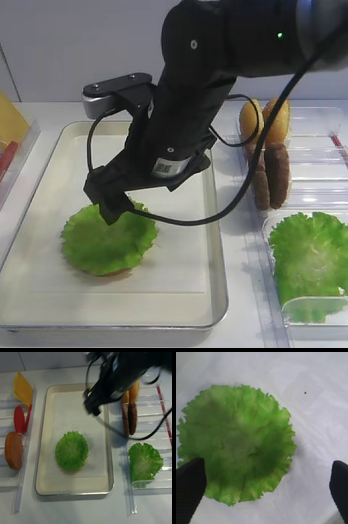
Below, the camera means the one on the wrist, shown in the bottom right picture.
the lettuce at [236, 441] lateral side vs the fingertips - Left
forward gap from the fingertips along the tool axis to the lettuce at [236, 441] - 49mm
